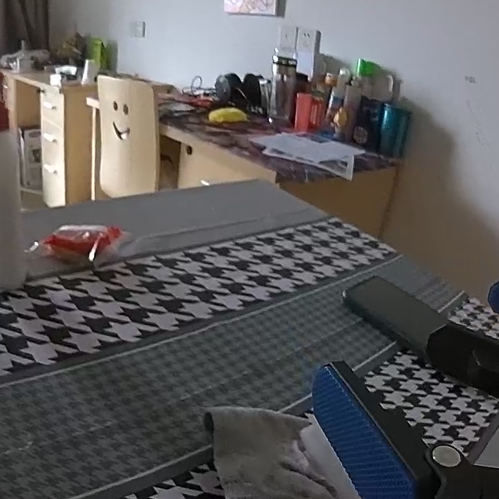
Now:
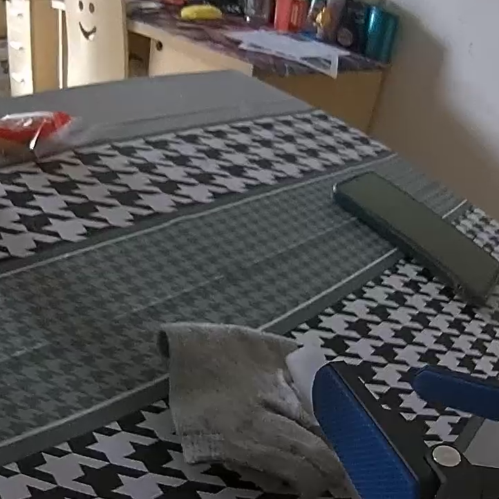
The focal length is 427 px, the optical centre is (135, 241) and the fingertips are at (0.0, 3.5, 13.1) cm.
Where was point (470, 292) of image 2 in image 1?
[458, 374]
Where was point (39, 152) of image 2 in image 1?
[96, 262]
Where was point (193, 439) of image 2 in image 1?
[232, 485]
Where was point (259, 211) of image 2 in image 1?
[281, 316]
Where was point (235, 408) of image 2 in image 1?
[262, 466]
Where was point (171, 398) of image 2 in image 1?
[215, 459]
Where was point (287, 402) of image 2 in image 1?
[299, 463]
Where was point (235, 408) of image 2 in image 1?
[262, 467]
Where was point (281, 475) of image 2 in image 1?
out of view
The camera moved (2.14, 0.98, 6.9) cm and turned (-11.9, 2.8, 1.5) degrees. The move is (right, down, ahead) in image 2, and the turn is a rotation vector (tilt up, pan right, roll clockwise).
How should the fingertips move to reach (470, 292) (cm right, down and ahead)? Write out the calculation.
Match in image 1: (458, 374)
Lens distortion: too large to triangulate
Depth ≈ 24.1 cm
Right of the camera ≈ 24.6 cm
Down from the camera ≈ 3.7 cm
From the fingertips = (right, down, depth) − fingertips = (24.6, 3.7, 24.1) − (0.0, 3.5, 13.1) = (24.6, 0.2, 11.0) cm
Would closing now pinch that exact spot? no
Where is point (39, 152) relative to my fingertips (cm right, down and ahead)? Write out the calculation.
Match in image 1: (96, 262)
Lens distortion: too large to triangulate
Depth ≈ 34.8 cm
Right of the camera ≈ -8.2 cm
Down from the camera ≈ -7.5 cm
From the fingertips = (right, down, depth) − fingertips = (-8.2, -7.5, 34.8) − (0.0, 3.5, 13.1) = (-8.2, -11.0, 21.7) cm
Would closing now pinch that exact spot? no
